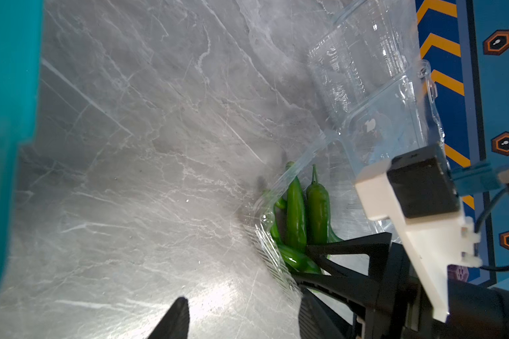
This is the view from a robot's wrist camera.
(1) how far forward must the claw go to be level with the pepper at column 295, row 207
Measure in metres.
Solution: Around 0.134 metres
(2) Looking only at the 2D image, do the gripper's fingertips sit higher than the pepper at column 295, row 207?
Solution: No
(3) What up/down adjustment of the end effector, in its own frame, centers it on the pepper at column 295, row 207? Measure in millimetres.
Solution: Down 38 millimetres
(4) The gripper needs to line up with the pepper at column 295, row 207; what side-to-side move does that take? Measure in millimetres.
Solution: Right 52 millimetres
